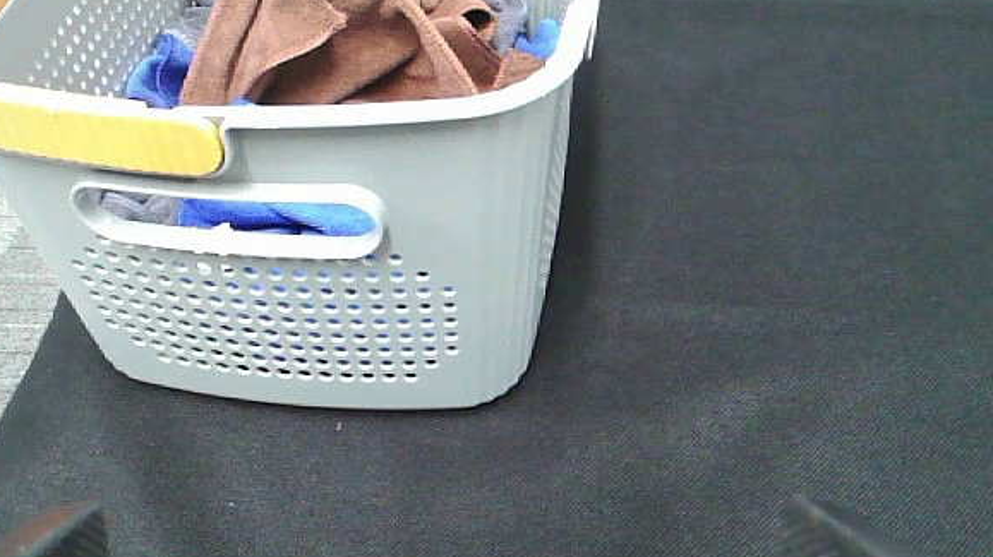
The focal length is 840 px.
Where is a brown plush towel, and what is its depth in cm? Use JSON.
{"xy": [343, 33], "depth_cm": 45.3}
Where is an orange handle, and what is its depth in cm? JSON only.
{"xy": [52, 112], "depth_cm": 29.2}
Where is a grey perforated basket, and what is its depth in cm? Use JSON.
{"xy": [323, 290], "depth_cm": 35.4}
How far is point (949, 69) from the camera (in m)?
0.59
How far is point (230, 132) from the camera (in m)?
0.29
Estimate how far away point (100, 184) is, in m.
0.32
